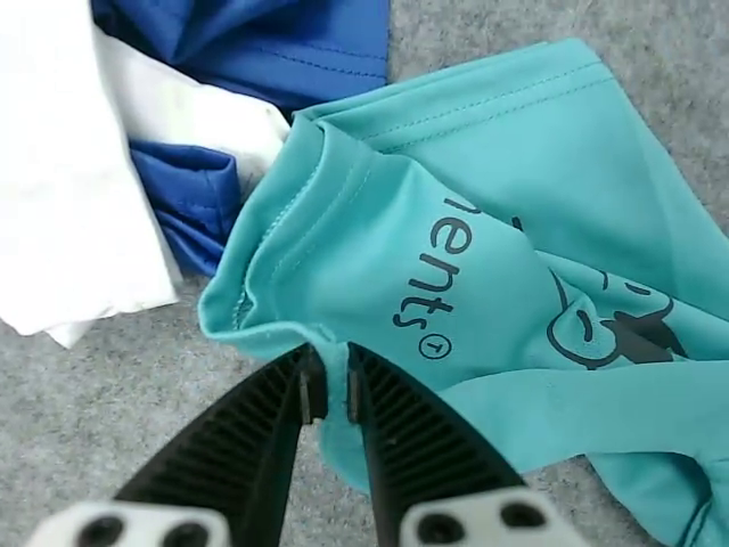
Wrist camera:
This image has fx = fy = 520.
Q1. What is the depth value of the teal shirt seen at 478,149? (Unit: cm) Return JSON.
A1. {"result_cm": 16.8}

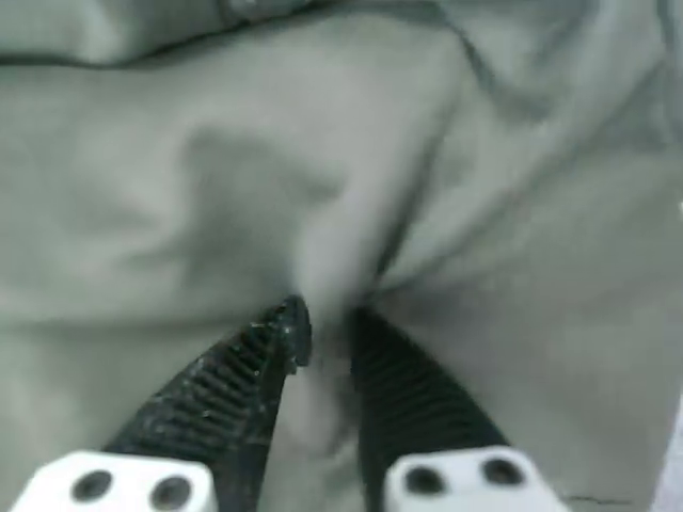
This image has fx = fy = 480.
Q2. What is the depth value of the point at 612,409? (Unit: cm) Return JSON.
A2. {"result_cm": 13.0}

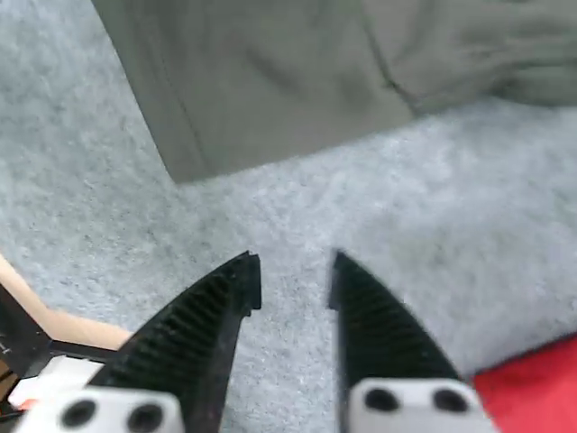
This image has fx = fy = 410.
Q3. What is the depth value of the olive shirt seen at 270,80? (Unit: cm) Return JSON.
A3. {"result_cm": 15.8}

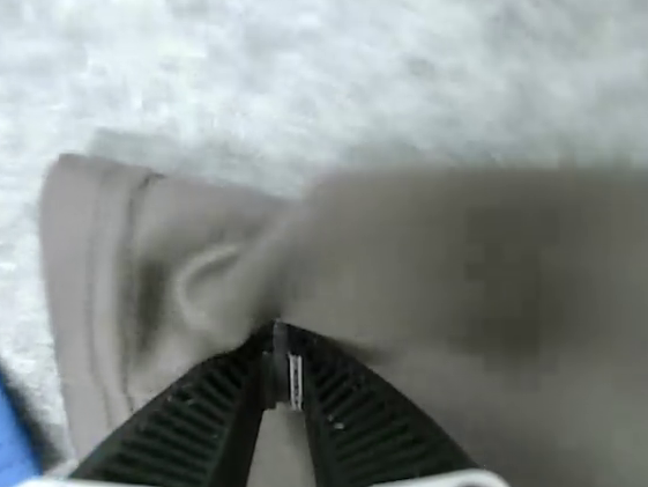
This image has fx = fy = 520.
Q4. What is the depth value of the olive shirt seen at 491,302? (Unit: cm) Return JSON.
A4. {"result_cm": 10.9}

